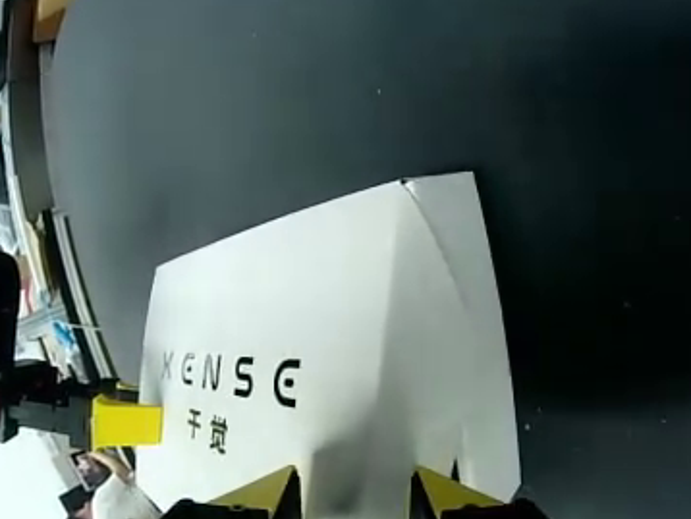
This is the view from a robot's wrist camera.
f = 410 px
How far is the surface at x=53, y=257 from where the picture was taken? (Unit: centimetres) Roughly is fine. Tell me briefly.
Relative to the camera, the surface at x=53, y=257 sits at a depth of 110cm.
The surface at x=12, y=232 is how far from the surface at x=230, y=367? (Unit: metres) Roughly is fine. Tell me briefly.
The straight-line distance between the surface at x=230, y=367 and the surface at x=12, y=232 is 2.95m.
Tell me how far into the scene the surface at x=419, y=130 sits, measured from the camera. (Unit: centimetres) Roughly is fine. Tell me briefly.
The surface at x=419, y=130 sits 15cm from the camera.
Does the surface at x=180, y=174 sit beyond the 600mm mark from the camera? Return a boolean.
false
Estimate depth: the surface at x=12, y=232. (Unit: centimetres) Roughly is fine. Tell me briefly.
The range from the camera to the surface at x=12, y=232 is 208cm.
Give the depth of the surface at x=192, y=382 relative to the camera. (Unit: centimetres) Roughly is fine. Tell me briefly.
Seen from the camera, the surface at x=192, y=382 lies at a depth of 18cm.
